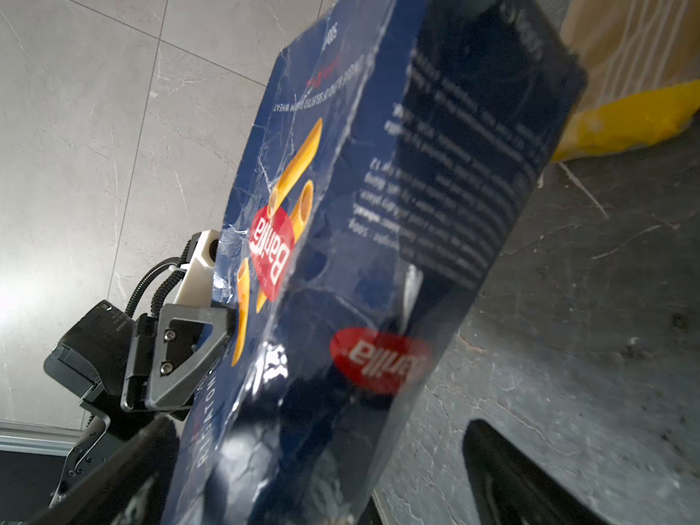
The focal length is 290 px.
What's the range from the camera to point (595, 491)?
The estimated depth of point (595, 491) from the camera is 16.5 centimeters.
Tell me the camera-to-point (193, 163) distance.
From where the picture was taken, point (193, 163) is about 53.2 centimeters away.
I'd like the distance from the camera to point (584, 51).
Along the camera's viewing axis, point (584, 51) is 19.9 centimeters out.
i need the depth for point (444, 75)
The z-distance from the camera to point (444, 75) is 7.1 centimeters.
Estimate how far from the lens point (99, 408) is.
From the viewpoint of this photo, point (99, 408) is 23.4 centimeters away.
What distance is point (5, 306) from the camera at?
Relative to the camera, point (5, 306) sits at a depth of 47.1 centimeters.
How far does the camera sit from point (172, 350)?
Point (172, 350) lies at roughly 19.5 centimeters from the camera.
